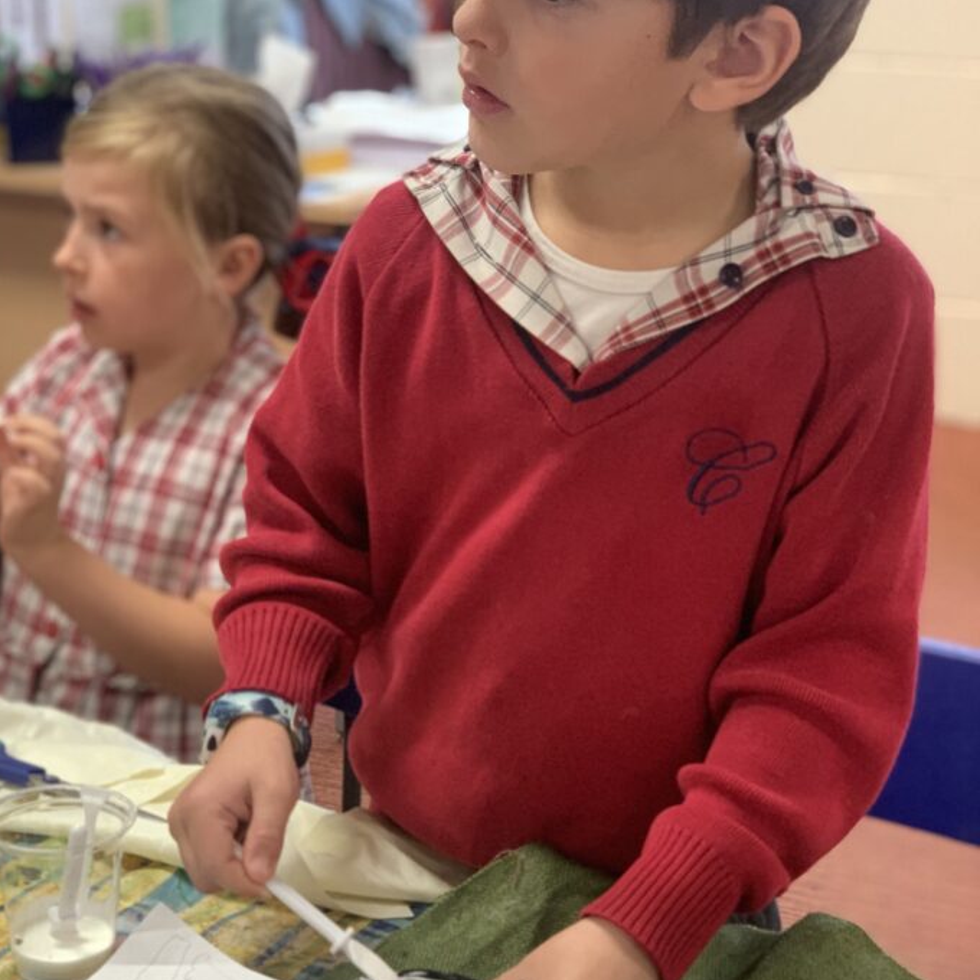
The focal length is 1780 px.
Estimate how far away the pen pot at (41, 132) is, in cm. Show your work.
Edges: (0, 115), (73, 115)
Real size ≈ 10.6 cm
Size in the image = 73 - 0 = 73 px
Distance from the camera = focal length * real size / size in the image = 1780 * 10.6 / 73 = 258.5 cm
